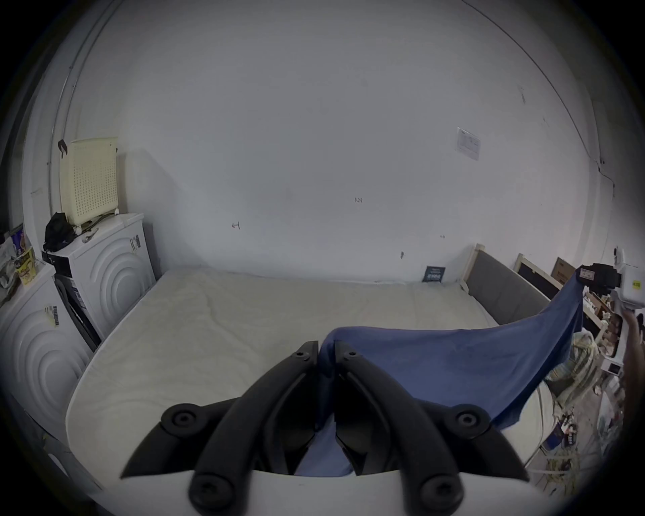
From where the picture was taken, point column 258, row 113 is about 73.5 centimetres away.
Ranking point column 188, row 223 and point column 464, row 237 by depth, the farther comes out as point column 464, row 237.
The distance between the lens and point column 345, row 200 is 96.0 centimetres.
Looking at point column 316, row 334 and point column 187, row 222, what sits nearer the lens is point column 316, row 334.
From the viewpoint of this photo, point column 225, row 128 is 74.7 centimetres away.
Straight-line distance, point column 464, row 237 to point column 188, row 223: 178.6 centimetres.
